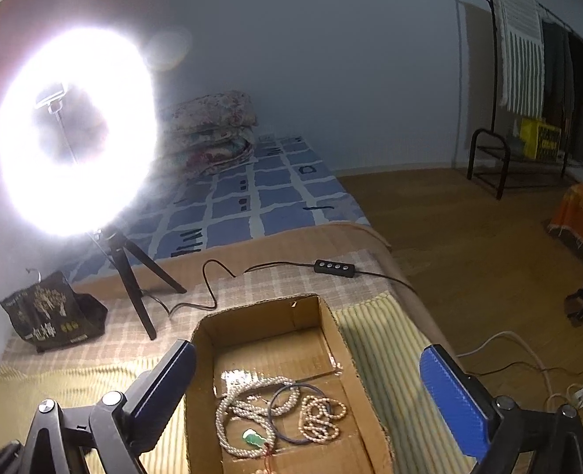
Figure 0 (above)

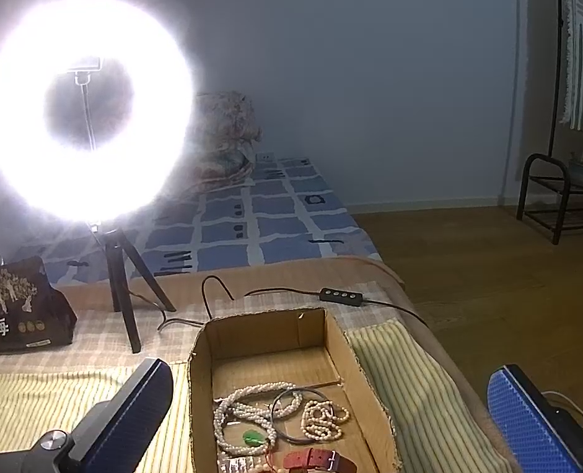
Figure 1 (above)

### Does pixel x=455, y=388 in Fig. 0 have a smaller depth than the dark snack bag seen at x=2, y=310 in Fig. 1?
Yes

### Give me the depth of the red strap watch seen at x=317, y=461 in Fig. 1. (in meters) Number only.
0.28

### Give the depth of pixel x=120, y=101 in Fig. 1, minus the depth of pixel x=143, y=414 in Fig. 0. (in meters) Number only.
0.37

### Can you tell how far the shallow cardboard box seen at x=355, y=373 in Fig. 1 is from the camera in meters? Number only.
0.39

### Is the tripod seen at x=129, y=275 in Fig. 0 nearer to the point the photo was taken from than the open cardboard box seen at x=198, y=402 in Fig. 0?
No

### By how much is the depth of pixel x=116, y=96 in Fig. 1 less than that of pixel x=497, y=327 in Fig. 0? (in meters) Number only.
0.19

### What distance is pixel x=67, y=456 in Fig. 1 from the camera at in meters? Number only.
0.06

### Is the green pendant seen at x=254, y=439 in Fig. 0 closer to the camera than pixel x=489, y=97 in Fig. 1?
Yes

